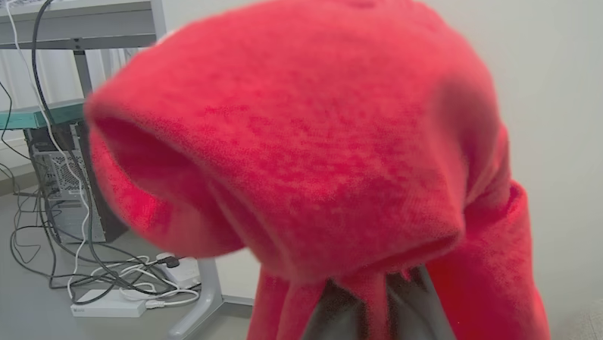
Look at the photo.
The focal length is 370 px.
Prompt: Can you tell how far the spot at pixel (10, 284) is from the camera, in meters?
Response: 1.278 m

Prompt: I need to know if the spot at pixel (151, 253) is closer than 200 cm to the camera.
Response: yep

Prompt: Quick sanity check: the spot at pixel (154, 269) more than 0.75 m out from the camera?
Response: yep

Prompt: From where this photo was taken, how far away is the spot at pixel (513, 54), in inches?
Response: 22.2 in

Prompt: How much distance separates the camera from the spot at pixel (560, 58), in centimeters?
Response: 53.9 cm

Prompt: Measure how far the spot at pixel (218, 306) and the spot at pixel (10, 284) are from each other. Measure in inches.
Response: 29.4 in

